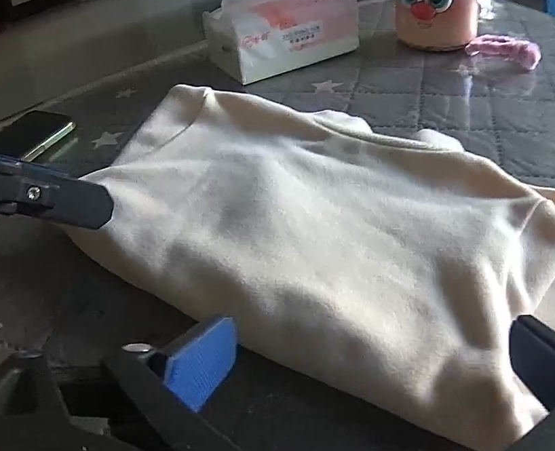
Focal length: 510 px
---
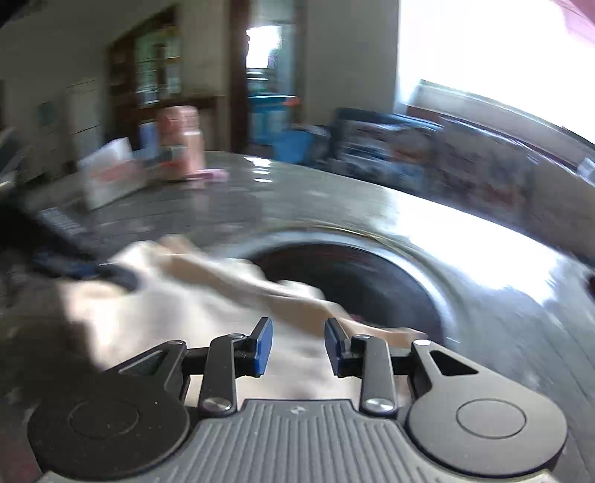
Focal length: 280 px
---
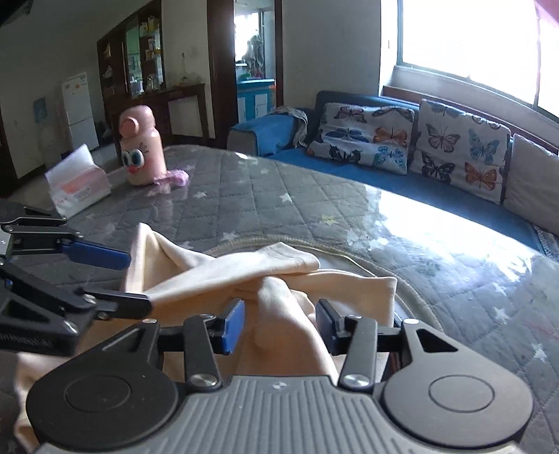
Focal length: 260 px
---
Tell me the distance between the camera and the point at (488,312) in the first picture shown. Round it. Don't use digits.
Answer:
seventeen centimetres
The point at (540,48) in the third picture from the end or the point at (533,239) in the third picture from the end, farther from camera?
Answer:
the point at (540,48) in the third picture from the end
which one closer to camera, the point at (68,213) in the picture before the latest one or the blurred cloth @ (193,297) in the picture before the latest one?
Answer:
the blurred cloth @ (193,297) in the picture before the latest one
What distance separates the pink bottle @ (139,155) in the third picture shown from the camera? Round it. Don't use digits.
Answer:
forty-two centimetres
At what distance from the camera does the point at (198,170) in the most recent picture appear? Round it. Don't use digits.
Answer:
fifty centimetres
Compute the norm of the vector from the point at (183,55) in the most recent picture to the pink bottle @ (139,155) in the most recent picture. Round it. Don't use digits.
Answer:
two hundred sixty-five centimetres
